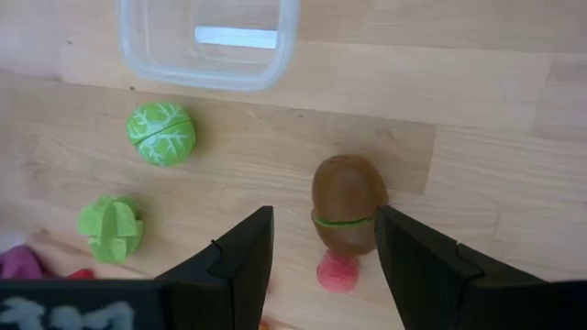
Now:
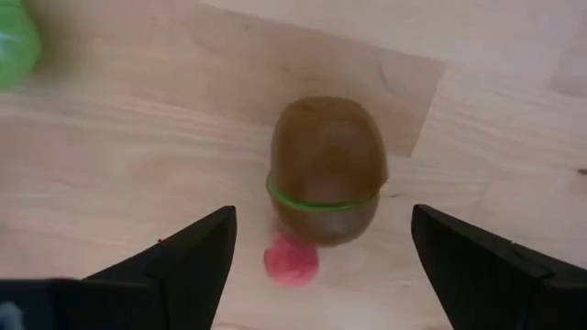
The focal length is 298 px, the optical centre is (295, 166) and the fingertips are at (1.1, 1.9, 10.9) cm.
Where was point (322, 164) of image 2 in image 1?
[338, 196]
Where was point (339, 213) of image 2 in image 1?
[352, 228]
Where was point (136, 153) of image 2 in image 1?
[240, 195]
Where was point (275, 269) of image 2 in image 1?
[322, 277]
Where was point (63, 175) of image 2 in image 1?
[200, 209]
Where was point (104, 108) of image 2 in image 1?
[224, 169]
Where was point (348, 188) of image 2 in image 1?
[357, 211]
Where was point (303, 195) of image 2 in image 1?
[329, 217]
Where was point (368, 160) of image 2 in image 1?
[368, 193]
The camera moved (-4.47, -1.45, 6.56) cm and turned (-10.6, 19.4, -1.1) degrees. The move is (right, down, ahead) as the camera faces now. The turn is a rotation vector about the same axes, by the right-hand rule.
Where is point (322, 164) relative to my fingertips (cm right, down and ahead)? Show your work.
Match in image 1: (338, 196)
Lens distortion: small
Without the rotation = (338, 196) rotated by (10.6, -19.4, 1.1) degrees = (236, 140)
Parallax in x = 236 - 322 = -86 px
Pixels from centre = 236 - 295 = -59 px
Depth = (focal length * move right - pixels from centre * move ahead) / parallax = (298 * (-4.47) - (-59) * 6.56) / (-86) = (-1332.06 - (-387.04)) / (-86) = -945.02 / (-86) = 11.0 cm
Right of the camera = (x - centre x) * depth / focal length = (322 - 295) * 11.0 / 298 = 1.0 cm
Down from the camera = (y - centre y) * depth / focal length = (164 - 166) * 11.0 / 298 = -0.1 cm
From the fingertips = (right, down, depth) - fingertips = (1.0, -0.1, 11.0) - (1.1, 1.9, 10.9) = (-0.1, -2.0, 0.1) cm
Between the fingers? no
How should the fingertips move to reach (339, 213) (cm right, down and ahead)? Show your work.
Match in image 1: (352, 228)
Lens distortion: small
Without the rotation = (352, 228) rotated by (10.6, -19.4, 1.1) degrees = (249, 171)
Parallax in x = 249 - 339 = -90 px
Pixels from centre = 249 - 295 = -46 px
Depth = (focal length * move right - pixels from centre * move ahead) / parallax = (298 * (-4.47) - (-46) * 6.56) / (-90) = (-1332.06 - (-301.76)) / (-90) = -1030.3 / (-90) = 11.4 cm
Right of the camera = (x - centre x) * depth / focal length = (339 - 295) * 11.4 / 298 = 1.7 cm
Down from the camera = (y - centre y) * depth / focal length = (213 - 166) * 11.4 / 298 = 1.8 cm
From the fingertips = (right, down, depth) - fingertips = (1.7, 1.8, 11.4) - (1.1, 1.9, 10.9) = (0.6, -0.1, 0.5) cm
Between the fingers? yes
